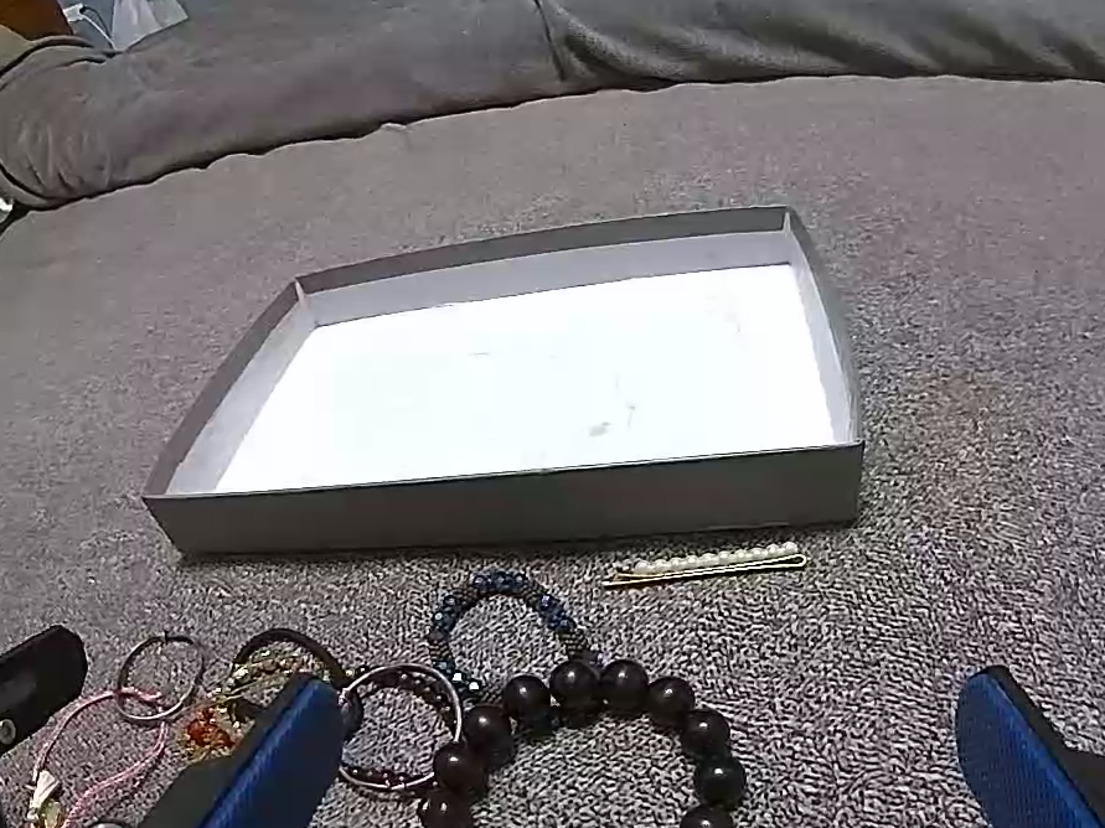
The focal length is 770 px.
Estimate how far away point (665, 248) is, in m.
0.39
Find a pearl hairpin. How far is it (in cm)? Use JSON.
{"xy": [707, 567], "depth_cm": 25.8}
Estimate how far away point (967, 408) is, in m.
0.29
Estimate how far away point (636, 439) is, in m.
0.31
